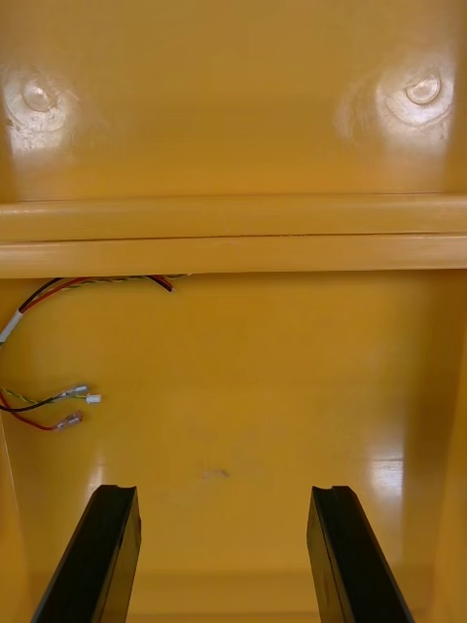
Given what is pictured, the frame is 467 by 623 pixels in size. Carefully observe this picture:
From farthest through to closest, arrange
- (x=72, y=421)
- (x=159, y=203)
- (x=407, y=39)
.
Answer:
1. (x=72, y=421)
2. (x=407, y=39)
3. (x=159, y=203)

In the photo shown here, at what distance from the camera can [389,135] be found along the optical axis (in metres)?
0.21

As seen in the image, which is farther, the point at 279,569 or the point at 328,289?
the point at 279,569

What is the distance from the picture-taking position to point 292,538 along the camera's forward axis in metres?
0.28

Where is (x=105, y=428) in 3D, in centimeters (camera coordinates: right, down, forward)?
(-7.9, 7.8, 25.2)

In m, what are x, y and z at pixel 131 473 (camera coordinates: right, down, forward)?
(-0.064, 0.111, 0.261)

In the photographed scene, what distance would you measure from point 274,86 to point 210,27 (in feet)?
0.15

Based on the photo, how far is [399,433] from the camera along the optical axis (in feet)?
0.85

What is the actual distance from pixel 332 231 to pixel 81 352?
16.7cm

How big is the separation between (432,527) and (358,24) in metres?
0.33

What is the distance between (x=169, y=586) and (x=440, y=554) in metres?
0.20

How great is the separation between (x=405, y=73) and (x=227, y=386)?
0.21 meters

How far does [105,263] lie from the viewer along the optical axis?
0.16 meters

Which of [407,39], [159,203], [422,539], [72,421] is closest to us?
[159,203]

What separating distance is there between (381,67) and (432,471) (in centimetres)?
25.9

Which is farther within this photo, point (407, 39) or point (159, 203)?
point (407, 39)

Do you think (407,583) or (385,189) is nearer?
(385,189)

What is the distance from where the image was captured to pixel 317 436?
25.7 centimetres

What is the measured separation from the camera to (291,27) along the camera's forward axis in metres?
0.20

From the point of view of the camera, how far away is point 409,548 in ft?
0.92

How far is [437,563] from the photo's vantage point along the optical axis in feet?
0.93

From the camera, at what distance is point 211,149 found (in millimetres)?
215

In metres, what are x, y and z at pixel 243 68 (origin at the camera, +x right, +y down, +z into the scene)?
(0.010, -0.131, 0.205)
